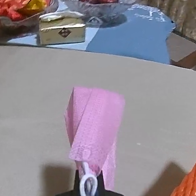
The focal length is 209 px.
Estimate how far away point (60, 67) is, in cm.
43.9
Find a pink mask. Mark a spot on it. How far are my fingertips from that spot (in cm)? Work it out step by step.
Where the fingertips would meet: at (87, 181), depth ≈ 13.1 cm
Pink mask: at (95, 133), depth ≈ 12.6 cm
Forward = object depth - fingertip depth = 12.6 - 13.1 = -0.5 cm
Right of the fingertips ≈ 0.5 cm
Down from the fingertips ≈ -3.1 cm
Distance = √(forward² + right² + down²) = √((-0.5)² + 0.5² + (-3.1)²) = 3.2 cm
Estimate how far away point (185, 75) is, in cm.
43.6
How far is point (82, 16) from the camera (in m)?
0.495
